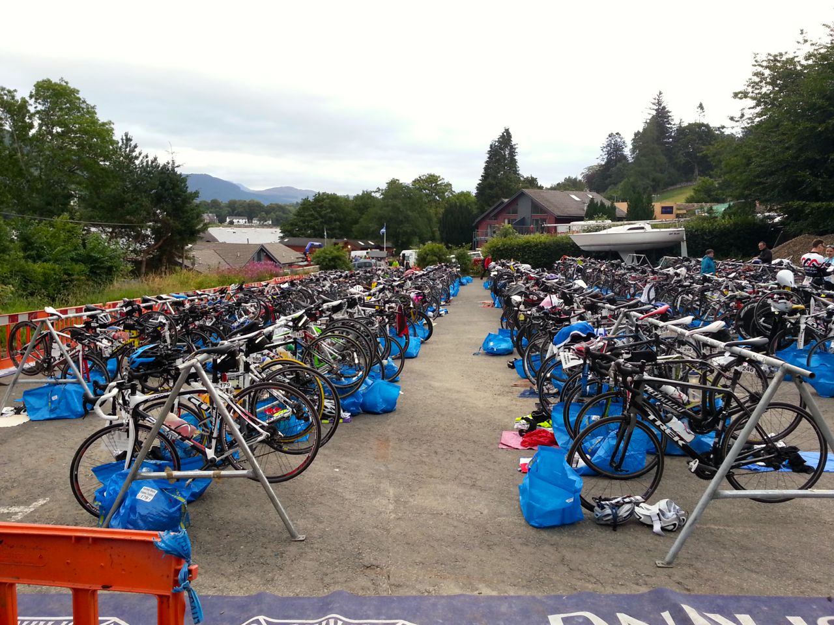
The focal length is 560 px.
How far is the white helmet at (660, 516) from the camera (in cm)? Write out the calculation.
Endpoints: (634, 515), (686, 515)
Physical span ≈ 33.1 cm
Apparent span = 686 − 634 = 52 px
Distance from the camera = focal length × physical span ÷ apparent span = 560 × 33.1 ÷ 52 = 356.5 cm
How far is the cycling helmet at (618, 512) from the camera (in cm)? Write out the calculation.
Endpoints: (595, 504), (644, 501)
Physical span ≈ 31.0 cm
Apparent span = √((644 − 595)² + (504 − 501)²) = 49 px
Distance from the camera = focal length × physical span ÷ apparent span = 560 × 31.0 ÷ 49 = 354.3 cm
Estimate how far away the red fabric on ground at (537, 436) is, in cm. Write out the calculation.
Endpoints: (520, 442), (556, 440)
Physical span ≈ 31.5 cm
Apparent span = √((556 − 520)² + (442 − 440)²) = 36 px
Distance from the camera = focal length × physical span ÷ apparent span = 560 × 31.5 ÷ 36 = 490.0 cm
